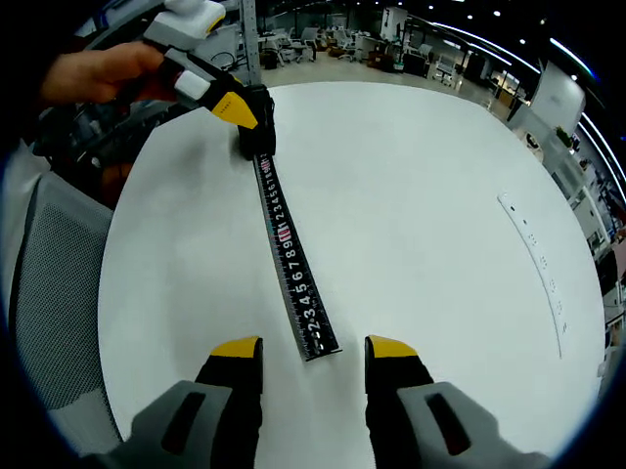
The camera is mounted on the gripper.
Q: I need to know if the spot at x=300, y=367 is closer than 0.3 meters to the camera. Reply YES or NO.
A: YES
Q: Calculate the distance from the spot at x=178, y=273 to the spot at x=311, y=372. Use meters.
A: I'd say 0.148 meters.
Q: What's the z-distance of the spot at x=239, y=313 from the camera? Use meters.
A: It's roughly 0.151 meters from the lens.
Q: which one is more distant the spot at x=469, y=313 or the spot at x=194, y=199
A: The spot at x=194, y=199 is further away.
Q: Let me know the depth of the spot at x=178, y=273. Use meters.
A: That's 0.165 meters.
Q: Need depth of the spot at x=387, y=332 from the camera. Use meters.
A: Depth: 0.147 meters.
